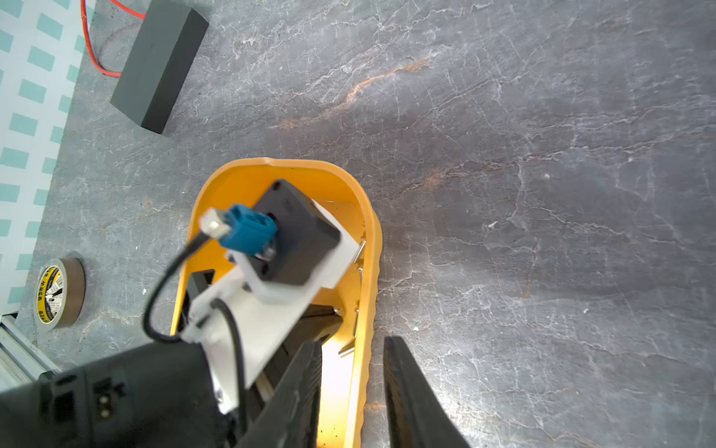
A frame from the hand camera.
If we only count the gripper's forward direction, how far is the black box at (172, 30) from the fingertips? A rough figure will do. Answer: 0.34 m
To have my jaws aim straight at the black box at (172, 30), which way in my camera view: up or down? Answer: up
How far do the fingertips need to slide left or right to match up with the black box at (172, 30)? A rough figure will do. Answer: 0.24 m left
